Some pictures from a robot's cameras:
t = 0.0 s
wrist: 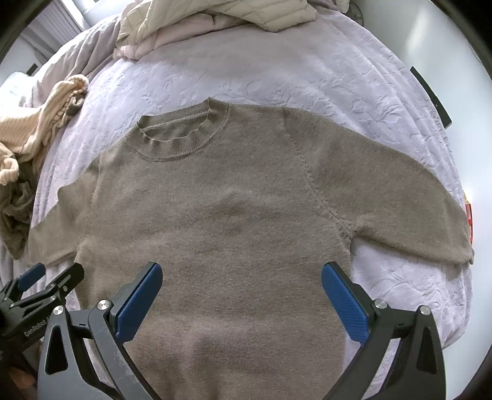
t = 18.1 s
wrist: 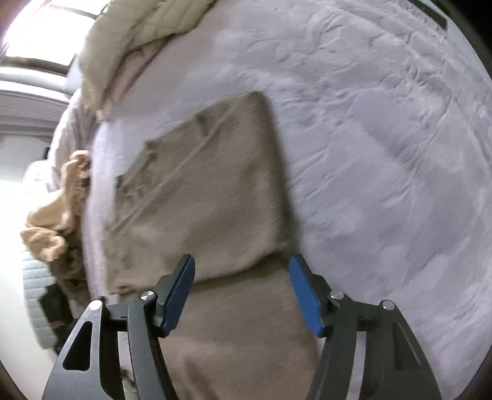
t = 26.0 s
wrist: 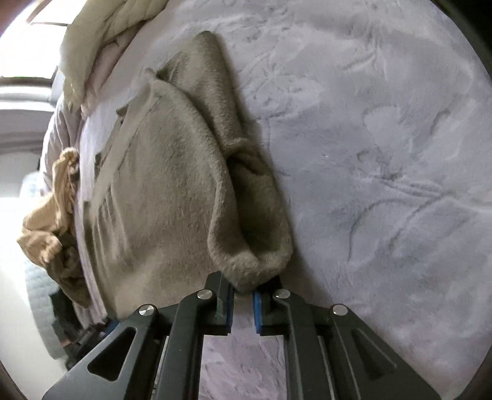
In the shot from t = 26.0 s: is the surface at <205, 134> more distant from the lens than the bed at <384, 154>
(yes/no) yes
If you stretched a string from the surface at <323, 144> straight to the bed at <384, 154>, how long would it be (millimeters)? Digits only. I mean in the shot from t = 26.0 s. 33
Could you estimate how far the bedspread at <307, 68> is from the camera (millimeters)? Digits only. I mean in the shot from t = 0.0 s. 248
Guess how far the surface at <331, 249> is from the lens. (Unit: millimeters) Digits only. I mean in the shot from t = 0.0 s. 196
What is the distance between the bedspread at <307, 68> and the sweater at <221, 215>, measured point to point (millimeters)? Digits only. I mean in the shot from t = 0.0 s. 291
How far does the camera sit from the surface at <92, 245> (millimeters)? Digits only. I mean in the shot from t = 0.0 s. 228
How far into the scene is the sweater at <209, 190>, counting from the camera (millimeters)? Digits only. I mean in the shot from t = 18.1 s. 194
